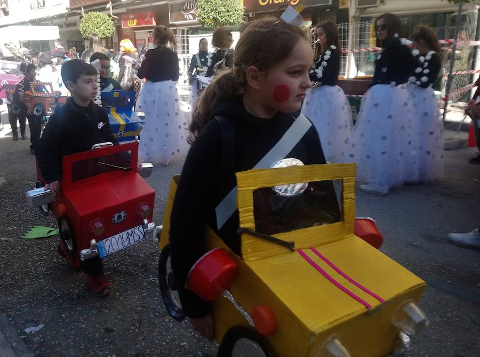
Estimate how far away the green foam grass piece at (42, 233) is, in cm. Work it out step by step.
Edge pixels: (22, 236), (58, 232)
Physical span ≈ 36.7 cm
Span in pixels = √((58 - 22)² + (236 - 232)²) = 36 px
Focal length ≈ 400 px
Depth = focal length · physical span / span in pixels = 400 · 36.7 / 36 = 407.8 cm
